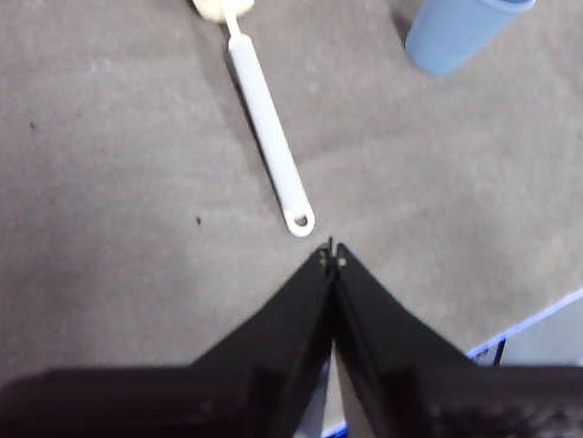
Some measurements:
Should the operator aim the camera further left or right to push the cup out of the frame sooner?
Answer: Left
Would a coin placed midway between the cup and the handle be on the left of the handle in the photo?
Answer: No
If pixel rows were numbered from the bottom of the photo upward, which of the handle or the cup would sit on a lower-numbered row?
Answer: The handle
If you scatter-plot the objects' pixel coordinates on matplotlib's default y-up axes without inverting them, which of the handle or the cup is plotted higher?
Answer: The handle
